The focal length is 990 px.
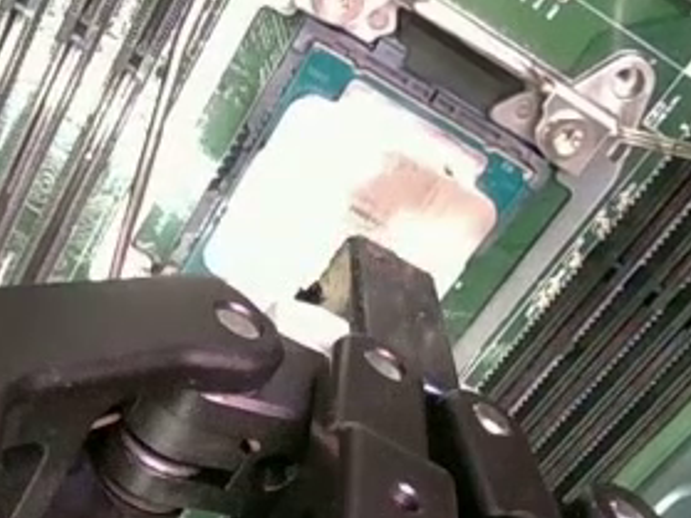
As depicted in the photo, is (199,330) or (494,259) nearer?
(199,330)

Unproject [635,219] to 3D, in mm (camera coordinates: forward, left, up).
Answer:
(186, -53, 7)

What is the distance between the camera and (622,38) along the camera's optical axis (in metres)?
0.174

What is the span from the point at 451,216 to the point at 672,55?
46 mm

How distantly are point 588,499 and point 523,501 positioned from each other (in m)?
0.014

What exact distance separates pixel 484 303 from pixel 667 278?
1.37 inches

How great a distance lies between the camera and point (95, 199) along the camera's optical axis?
0.183 meters

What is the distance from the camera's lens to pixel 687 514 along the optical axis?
205mm

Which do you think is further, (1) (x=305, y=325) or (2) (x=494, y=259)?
(2) (x=494, y=259)

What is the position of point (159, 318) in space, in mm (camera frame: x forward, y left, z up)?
(109, 21, -7)

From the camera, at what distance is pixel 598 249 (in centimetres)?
19.1

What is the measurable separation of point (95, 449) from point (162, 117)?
81 millimetres

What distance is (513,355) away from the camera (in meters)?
0.200

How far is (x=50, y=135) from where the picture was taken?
17.7cm

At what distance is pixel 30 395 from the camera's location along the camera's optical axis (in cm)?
8.9

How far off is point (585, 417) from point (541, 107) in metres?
0.068

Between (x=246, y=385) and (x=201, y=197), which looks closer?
(x=246, y=385)

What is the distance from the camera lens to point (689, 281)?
19.5 cm

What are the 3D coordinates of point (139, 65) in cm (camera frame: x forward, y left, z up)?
(17.2, 3.6, 3.3)

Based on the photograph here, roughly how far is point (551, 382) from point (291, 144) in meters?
0.075

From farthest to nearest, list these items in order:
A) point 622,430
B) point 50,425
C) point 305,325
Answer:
point 622,430, point 305,325, point 50,425

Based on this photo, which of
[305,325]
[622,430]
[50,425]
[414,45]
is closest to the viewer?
[50,425]

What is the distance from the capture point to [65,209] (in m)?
0.183
